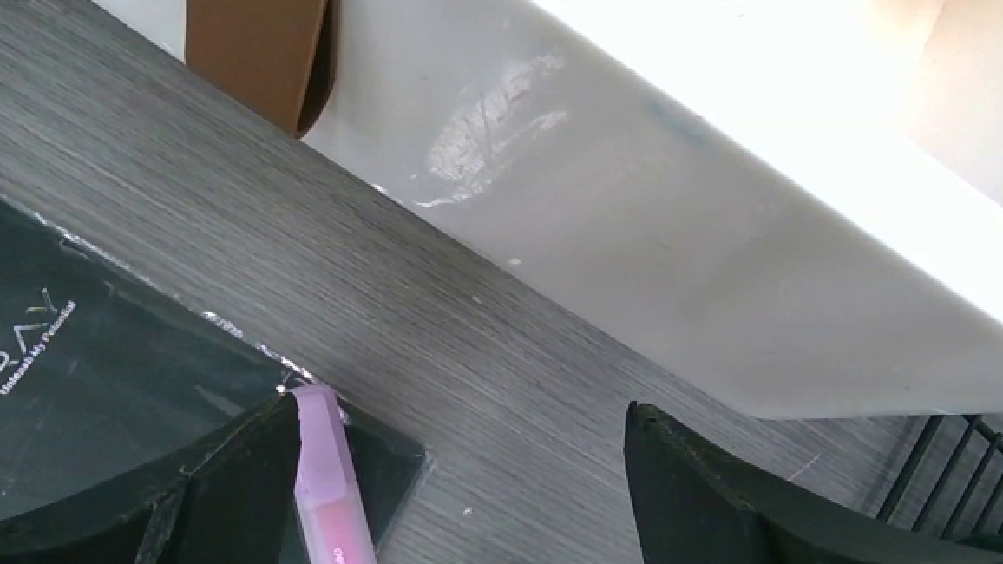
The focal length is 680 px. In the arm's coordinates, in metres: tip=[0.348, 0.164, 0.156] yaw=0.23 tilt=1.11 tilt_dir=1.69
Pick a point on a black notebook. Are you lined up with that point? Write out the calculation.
Black notebook: pixel (54, 389)
Spot straight below the gripper: (388, 449)
Gap right in the image ≈ -0.126 m
Gap up in the image ≈ 0.019 m
Image right, in the arm's axes = (cos(yaw), sin(yaw)) = (cos(0.23), sin(0.23)) = (0.974, 0.228)
Image up, in the arm's axes = (-sin(yaw), cos(yaw)) = (-0.228, 0.974)
Move = gap right × image right + gap up × image up = -0.126 × (0.974, 0.228) + 0.019 × (-0.228, 0.974) = (-0.127, -0.010) m
Goal = tip + move = (0.348, 0.164) + (-0.127, -0.010) = (0.221, 0.154) m
Distance to move = √((-0.127)² + (-0.010)²) = 0.127 m
Lined up (within 0.02 m)? 0.127 ≥ 0.02, so no
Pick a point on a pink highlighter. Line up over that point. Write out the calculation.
Pink highlighter: pixel (340, 563)
Spot straight below the gripper: (388, 449)
Gap right in the image ≈ -0.018 m
Gap up in the image ≈ -0.042 m
Image right, in the arm's axes = (cos(yaw), sin(yaw)) = (cos(0.23), sin(0.23)) = (0.974, 0.228)
Image up, in the arm's axes = (-sin(yaw), cos(yaw)) = (-0.228, 0.974)
Move = gap right × image right + gap up × image up = -0.018 × (0.974, 0.228) + (-0.042) × (-0.228, 0.974) = (-0.008, -0.045) m
Goal = tip + move = (0.348, 0.164) + (-0.008, -0.045) = (0.340, 0.119) m
Distance to move = √((-0.008)² + (-0.045)²) = 0.046 m
Lined up before moving (within 0.02 m)? 0.046 ≥ 0.02, so no
